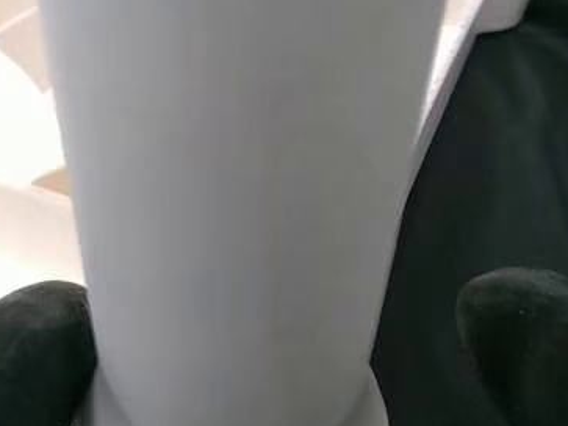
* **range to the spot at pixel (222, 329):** 64 mm
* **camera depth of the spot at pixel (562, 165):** 265 mm
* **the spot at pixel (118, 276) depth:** 62 mm
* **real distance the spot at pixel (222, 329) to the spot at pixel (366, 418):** 34 mm
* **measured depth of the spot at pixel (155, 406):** 70 mm
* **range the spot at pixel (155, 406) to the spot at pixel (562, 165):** 235 mm
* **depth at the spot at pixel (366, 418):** 88 mm
